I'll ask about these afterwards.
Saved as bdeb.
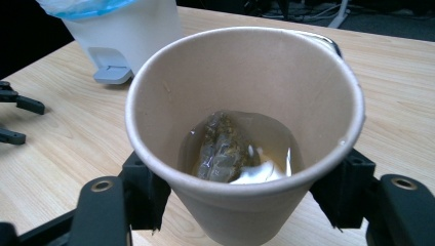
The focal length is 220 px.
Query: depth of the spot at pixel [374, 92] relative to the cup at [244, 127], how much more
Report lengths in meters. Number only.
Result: 0.204
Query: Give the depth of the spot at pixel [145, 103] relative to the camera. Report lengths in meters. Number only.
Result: 0.079
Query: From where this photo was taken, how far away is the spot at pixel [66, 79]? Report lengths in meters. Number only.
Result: 0.468
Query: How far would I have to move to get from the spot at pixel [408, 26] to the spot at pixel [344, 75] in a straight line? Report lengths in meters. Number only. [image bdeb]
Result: 2.186
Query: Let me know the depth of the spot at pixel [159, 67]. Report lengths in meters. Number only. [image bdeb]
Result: 0.084
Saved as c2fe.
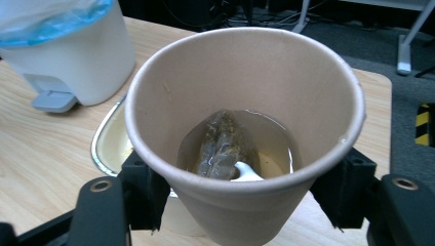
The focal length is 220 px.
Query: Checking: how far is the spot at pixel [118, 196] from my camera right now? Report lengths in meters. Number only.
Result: 0.061
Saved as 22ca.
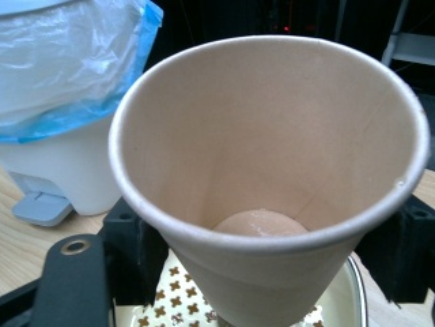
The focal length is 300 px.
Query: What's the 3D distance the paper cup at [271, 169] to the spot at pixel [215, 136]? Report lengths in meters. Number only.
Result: 0.036
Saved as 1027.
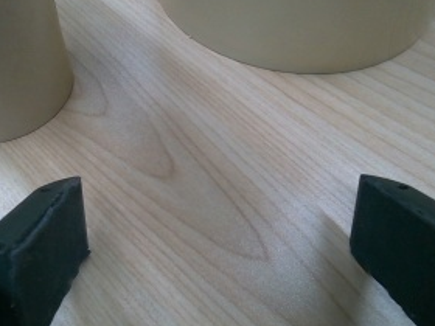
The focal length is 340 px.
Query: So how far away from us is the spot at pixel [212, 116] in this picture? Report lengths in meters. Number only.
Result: 0.126
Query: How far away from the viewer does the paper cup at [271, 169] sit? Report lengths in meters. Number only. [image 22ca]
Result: 0.137
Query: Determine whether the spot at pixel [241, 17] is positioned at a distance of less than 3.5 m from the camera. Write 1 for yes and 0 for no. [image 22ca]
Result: 1
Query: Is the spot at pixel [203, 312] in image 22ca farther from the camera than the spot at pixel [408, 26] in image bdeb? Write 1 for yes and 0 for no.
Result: 0
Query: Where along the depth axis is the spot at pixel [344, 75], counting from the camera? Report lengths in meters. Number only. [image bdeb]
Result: 0.071
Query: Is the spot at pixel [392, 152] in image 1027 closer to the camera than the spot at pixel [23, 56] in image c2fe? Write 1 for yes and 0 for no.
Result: 1
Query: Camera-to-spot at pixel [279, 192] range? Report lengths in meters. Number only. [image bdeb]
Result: 0.051
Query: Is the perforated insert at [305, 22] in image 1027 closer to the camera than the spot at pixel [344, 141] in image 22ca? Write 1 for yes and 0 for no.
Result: 0
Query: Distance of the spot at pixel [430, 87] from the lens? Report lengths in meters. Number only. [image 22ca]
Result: 1.819
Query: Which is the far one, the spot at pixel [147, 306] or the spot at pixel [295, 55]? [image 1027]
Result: spot at pixel [295, 55]
